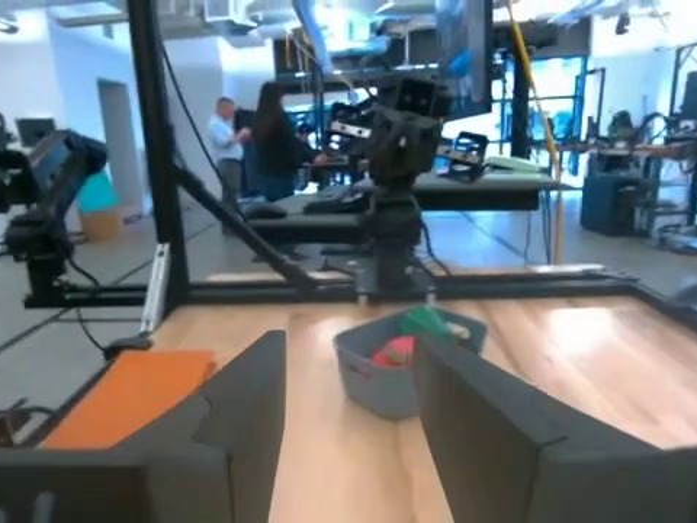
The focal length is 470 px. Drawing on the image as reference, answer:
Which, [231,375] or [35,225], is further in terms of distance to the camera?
[35,225]

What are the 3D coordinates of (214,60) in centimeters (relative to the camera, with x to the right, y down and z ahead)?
(-145.0, -216.3, 497.5)

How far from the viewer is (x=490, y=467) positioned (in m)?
0.07

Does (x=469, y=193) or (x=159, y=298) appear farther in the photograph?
(x=469, y=193)

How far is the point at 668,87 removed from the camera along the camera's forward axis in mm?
4629

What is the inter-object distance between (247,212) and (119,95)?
16.139 feet

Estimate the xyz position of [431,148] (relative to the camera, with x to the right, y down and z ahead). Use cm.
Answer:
(8.9, -12.2, 52.2)

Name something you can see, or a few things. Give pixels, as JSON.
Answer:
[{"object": "tupperware", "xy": [404, 374]}]

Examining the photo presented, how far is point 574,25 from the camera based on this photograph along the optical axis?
15.943 ft

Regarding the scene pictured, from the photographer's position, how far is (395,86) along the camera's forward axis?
22.35 inches

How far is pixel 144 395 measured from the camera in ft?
1.53

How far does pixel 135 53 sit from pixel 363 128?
15.56 inches

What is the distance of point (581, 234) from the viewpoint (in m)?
4.76

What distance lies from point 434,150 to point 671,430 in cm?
34.0

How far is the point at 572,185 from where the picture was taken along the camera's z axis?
5.06 meters

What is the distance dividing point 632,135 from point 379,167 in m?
4.51

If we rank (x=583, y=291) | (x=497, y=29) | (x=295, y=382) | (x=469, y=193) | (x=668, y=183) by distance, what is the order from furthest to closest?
1. (x=668, y=183)
2. (x=497, y=29)
3. (x=469, y=193)
4. (x=583, y=291)
5. (x=295, y=382)

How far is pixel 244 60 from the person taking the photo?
506.3 centimetres
